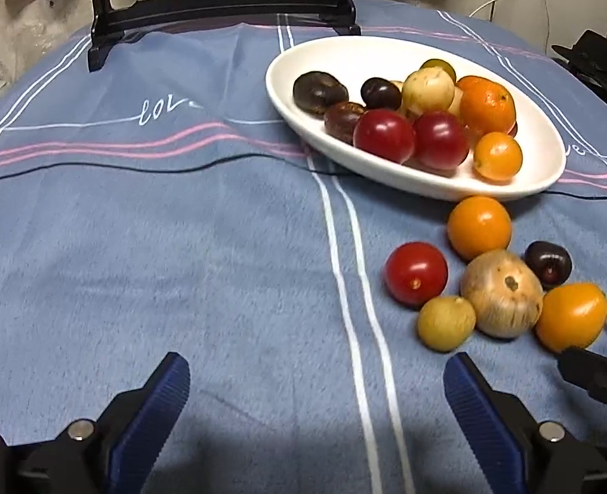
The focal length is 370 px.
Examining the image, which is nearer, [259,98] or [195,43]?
[259,98]

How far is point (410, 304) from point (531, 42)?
1442mm

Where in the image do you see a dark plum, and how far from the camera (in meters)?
(547, 263), 0.178 meters

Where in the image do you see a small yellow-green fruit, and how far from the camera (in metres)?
[445,322], 0.151 metres

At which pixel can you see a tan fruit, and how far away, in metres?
(502, 292), 0.154 metres

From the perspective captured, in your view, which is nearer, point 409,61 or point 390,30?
point 409,61

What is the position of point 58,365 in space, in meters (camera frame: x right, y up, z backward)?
(-0.117, -0.055, -0.140)

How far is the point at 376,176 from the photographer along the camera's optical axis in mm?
210

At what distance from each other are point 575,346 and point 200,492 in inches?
6.83

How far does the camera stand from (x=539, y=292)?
155mm

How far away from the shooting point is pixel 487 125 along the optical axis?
233 mm

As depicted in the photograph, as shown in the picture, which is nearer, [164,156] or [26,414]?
[26,414]

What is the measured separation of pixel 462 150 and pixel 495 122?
0.044 meters

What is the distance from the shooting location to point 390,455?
129 mm

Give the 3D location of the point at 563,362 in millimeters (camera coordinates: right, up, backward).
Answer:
(122, -54, -135)

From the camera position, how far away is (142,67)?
34.9cm

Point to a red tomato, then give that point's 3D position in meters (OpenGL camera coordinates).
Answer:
(415, 273), at (0.052, -0.012, -0.164)

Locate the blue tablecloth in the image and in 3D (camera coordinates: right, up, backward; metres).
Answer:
(136,266), at (-0.088, -0.010, -0.180)

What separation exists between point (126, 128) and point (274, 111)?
12.4cm

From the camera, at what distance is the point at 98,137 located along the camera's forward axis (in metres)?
0.254

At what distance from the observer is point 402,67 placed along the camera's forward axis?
13.50 inches

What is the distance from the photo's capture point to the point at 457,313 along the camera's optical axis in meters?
0.151
